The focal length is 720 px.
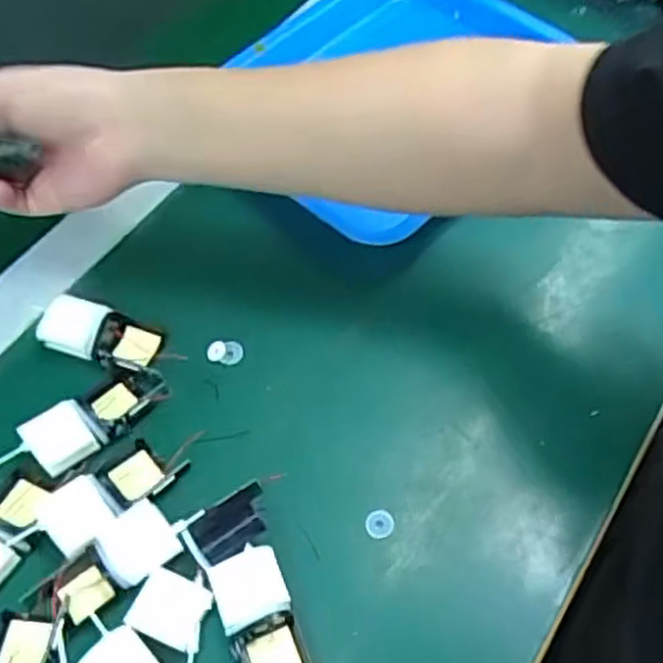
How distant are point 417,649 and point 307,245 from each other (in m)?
0.29

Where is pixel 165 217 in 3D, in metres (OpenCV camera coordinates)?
(-0.120, -0.082, 0.550)

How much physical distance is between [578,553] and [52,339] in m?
0.36

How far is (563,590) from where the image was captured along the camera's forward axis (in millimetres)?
395

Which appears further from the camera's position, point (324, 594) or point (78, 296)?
point (78, 296)

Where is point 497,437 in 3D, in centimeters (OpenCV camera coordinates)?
(10.7, 6.8, 44.8)

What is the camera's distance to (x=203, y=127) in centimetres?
45.0

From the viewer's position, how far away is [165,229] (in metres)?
0.55

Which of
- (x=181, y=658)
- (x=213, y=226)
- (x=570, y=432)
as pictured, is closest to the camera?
(x=181, y=658)

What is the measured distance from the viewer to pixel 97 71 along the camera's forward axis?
1.531 ft

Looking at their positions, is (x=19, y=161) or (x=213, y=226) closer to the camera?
(x=19, y=161)

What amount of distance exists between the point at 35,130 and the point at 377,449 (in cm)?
28.6

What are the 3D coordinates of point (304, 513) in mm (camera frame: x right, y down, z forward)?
(-16, 108, 420)

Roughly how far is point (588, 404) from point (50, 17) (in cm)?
79.2

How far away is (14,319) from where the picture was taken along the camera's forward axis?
20.04 inches

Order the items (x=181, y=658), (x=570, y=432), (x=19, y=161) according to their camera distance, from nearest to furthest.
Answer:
(x=181, y=658) → (x=570, y=432) → (x=19, y=161)

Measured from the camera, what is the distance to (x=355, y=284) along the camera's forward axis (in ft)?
1.72

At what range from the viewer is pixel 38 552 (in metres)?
0.42

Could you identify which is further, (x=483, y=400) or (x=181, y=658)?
(x=483, y=400)

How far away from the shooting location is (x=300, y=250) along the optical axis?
0.54 metres

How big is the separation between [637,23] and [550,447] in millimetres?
442

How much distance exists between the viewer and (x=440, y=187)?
42.9 centimetres

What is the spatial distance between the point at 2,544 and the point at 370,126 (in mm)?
317
